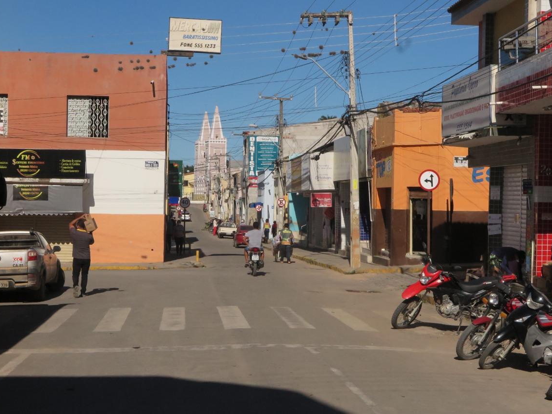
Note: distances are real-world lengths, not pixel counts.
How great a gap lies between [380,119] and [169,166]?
16.0m

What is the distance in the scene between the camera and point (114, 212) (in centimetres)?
2861

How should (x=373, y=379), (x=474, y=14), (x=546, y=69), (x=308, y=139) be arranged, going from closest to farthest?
1. (x=373, y=379)
2. (x=546, y=69)
3. (x=474, y=14)
4. (x=308, y=139)

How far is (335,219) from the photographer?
37031 millimetres

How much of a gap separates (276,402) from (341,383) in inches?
43.0

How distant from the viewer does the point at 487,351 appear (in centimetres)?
839

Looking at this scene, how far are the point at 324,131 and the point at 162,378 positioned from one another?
190 ft

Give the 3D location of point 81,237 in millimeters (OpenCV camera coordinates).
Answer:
(-4713, 747, 15835)

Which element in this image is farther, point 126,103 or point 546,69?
point 126,103

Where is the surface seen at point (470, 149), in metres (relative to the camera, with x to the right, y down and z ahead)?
(5.70, -1.68, 18.90)

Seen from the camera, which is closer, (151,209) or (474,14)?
(474,14)

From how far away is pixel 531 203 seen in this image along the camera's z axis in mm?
15176

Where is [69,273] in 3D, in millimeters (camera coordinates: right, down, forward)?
(-7832, 2511, 24776)

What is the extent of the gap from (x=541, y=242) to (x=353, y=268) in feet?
34.6

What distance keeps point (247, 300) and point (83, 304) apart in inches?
145

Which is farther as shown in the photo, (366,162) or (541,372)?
(366,162)

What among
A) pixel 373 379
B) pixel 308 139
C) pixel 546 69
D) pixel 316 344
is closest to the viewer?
pixel 373 379

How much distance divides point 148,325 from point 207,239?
1893 inches

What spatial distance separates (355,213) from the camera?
80.1 ft

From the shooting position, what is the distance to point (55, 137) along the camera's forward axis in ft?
92.3

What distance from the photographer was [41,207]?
26.8 metres

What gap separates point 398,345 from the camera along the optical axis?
399 inches

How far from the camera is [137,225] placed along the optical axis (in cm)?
2885
